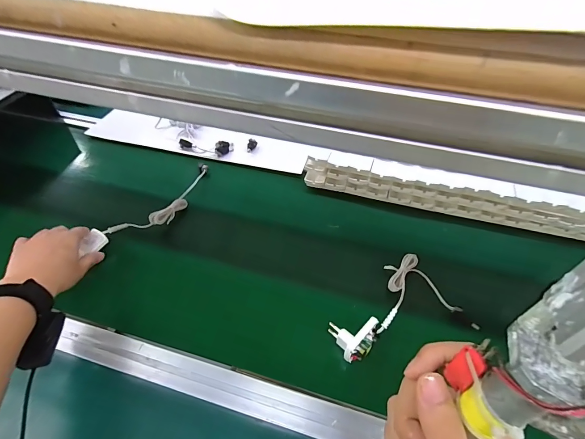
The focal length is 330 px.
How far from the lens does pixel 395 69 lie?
111 mm

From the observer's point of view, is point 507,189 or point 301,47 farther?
point 507,189

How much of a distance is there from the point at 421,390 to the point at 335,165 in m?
0.46

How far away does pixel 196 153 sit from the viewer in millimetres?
712

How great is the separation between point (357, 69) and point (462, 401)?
186mm

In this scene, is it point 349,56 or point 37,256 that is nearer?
point 349,56

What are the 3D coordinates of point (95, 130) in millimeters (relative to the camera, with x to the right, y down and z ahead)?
(-459, -208, 778)

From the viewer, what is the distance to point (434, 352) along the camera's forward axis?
0.21 meters

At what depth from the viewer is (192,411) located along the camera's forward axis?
406mm

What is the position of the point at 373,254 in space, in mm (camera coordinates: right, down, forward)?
(131, 56, 538)

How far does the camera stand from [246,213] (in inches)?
26.53

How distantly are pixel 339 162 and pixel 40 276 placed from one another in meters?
0.47

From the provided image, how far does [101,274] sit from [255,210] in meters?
0.29

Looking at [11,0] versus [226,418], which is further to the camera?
[226,418]

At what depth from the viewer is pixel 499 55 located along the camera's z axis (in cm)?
10.1

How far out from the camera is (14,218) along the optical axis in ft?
2.46

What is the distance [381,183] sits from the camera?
1.993ft

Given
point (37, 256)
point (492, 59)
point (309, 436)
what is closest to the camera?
point (492, 59)

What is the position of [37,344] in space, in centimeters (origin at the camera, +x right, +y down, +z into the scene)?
(-28.2, 13.7, 36.9)

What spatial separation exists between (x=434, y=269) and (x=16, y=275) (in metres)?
0.65

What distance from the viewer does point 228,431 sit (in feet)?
1.29

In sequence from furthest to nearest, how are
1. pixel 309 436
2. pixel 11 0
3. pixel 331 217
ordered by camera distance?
pixel 331 217 → pixel 309 436 → pixel 11 0

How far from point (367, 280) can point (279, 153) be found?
1.131 ft
